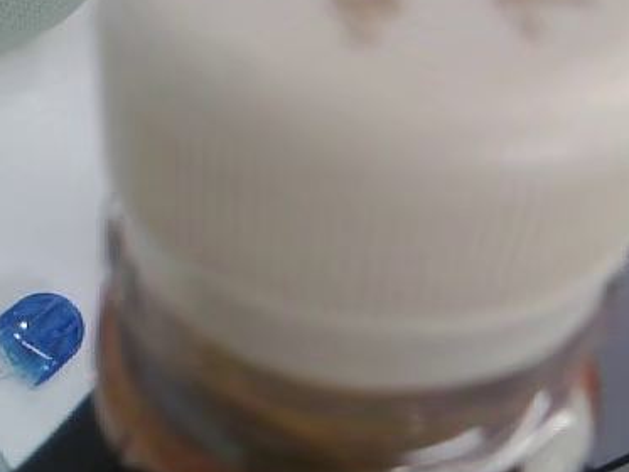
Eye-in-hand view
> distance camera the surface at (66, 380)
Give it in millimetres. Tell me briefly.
Approximately 395 mm.
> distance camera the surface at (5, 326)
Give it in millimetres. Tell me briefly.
Approximately 373 mm.
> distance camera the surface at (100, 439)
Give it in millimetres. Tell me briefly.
Approximately 90 mm.
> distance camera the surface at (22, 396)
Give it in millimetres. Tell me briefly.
Approximately 375 mm.
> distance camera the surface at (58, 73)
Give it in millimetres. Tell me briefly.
Approximately 496 mm.
